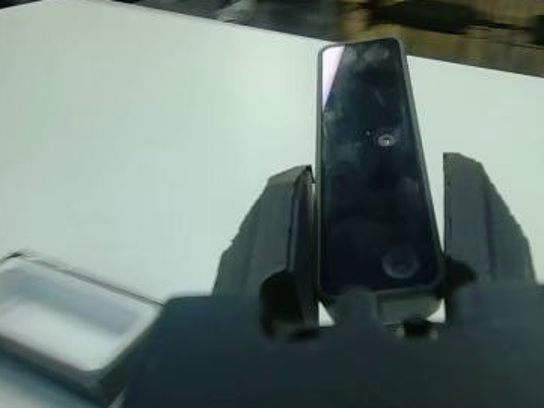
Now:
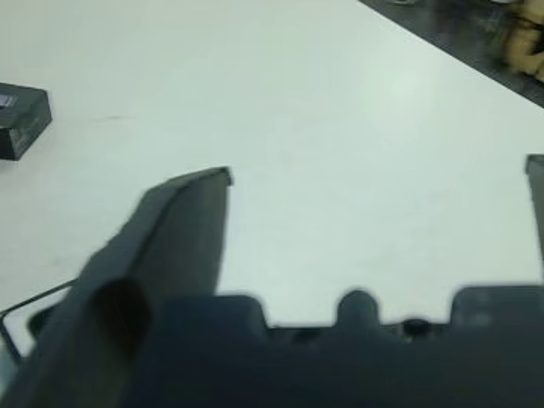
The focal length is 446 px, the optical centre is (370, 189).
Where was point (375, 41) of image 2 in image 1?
[205, 41]
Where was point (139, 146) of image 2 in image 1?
[8, 178]
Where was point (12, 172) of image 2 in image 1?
out of view
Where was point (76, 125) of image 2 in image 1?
out of view
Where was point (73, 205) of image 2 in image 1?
out of view
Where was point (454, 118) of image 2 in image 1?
[297, 75]
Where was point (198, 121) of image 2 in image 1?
[57, 144]
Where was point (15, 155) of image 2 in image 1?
out of view
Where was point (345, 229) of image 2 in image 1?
[230, 175]
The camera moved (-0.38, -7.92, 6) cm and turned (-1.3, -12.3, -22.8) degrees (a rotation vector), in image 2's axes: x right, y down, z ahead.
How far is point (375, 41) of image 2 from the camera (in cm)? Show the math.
Match in image 1: (205, 41)
Lens distortion: small
Without the rotation = (205, 41) rotated by (1.3, 12.3, 22.8) degrees = (373, 3)
Parallax in y = 3 - 41 = -38 px
Pixels from centre = 3 - 189 = -186 px
Depth = (focal length × move down - pixels from centre × move ahead) / parallax = (446 × (-7.92) - (-186) × 6) / (-38) = (-3532.32 - (-1116)) / (-38) = -2416.32 / (-38) = 63.6 cm
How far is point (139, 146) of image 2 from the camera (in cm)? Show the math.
Match in image 1: (8, 178)
Lens distortion: small
Without the rotation = (8, 178) rotated by (1.3, 12.3, 22.8) degrees = (171, 65)
Parallax in y = 65 - 146 = -81 px
Pixels from centre = 65 - 189 = -124 px
Depth = (focal length × move down - pixels from centre × move ahead) / parallax = (446 × (-7.92) - (-124) × 6) / (-81) = (-3532.32 - (-744)) / (-81) = -2788.32 / (-81) = 34.4 cm
